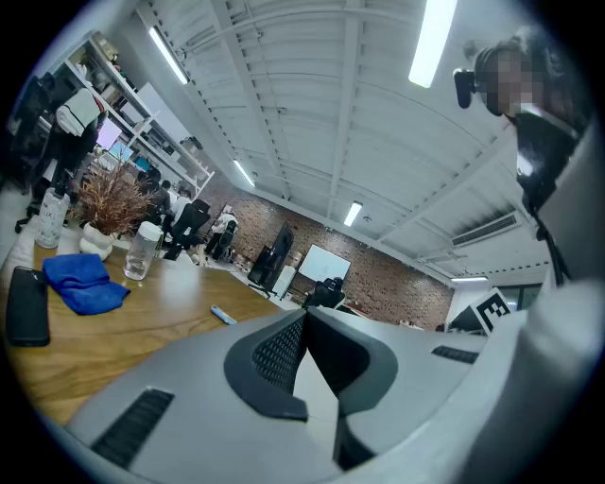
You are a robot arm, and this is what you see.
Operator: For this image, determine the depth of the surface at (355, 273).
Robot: Looking through the camera, the surface at (355, 273) is about 12.8ft away.
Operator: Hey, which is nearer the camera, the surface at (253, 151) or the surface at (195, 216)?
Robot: Of the surface at (253, 151) and the surface at (195, 216), the one in front from the camera's view is the surface at (195, 216).
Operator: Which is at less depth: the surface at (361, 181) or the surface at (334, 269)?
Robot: Of the surface at (334, 269) and the surface at (361, 181), the one nearer the lens is the surface at (361, 181).
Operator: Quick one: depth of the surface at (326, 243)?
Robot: The scene depth at the surface at (326, 243) is 13.6ft.
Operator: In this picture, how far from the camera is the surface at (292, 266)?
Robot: The estimated depth of the surface at (292, 266) from the camera is 12.7ft.
